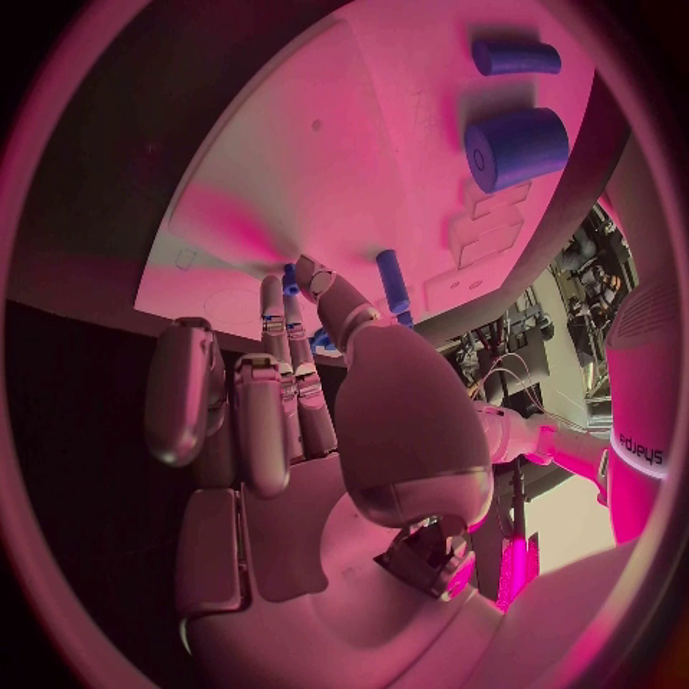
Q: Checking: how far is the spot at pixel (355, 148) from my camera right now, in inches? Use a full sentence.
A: The spot at pixel (355, 148) lies at roughly 3.1 inches from the camera.
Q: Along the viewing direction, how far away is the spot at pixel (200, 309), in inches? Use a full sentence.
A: The distance between the lens and the spot at pixel (200, 309) is 6.4 inches.
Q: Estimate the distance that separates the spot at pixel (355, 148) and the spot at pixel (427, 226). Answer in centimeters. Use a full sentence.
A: Taking depth into account, the spot at pixel (355, 148) and the spot at pixel (427, 226) are 8.7 centimeters apart.
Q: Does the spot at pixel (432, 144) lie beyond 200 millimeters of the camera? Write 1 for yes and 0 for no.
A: 0
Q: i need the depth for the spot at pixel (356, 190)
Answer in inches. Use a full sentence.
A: The spot at pixel (356, 190) is at a depth of 4.0 inches.
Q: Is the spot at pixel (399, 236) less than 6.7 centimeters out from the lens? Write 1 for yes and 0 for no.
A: 0
